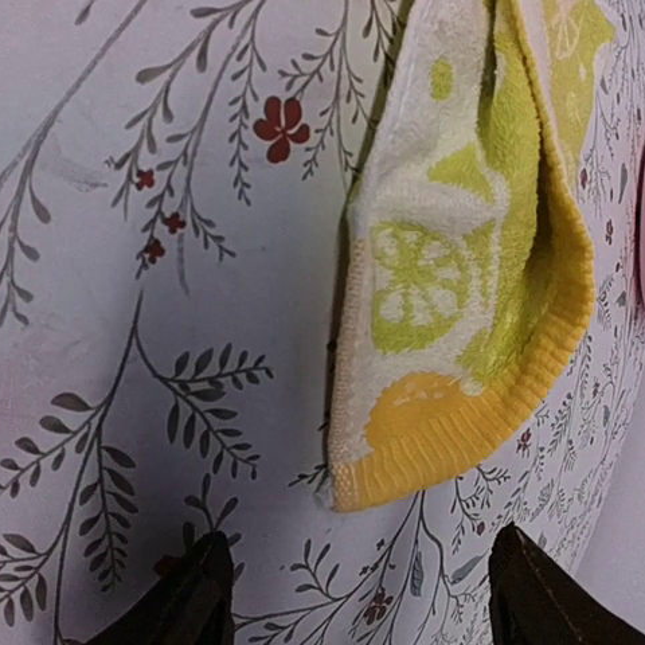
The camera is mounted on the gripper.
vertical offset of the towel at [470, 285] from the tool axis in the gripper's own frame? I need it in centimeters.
4.2 cm up.
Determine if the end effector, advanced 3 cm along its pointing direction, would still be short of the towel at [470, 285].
Yep.
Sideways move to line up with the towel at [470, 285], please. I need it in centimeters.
3.1 cm right.
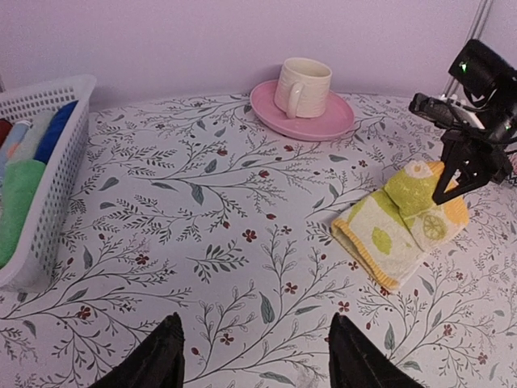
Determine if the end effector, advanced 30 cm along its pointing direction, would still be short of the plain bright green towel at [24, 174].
Nope.
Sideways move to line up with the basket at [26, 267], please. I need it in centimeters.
18.6 cm left.
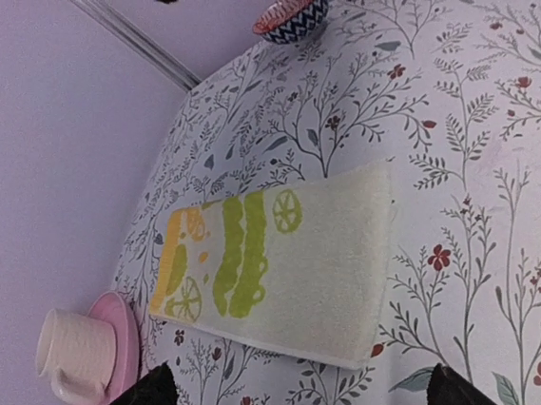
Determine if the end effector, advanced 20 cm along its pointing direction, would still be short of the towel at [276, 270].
Nope.
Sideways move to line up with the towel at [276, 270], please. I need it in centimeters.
1.8 cm left.
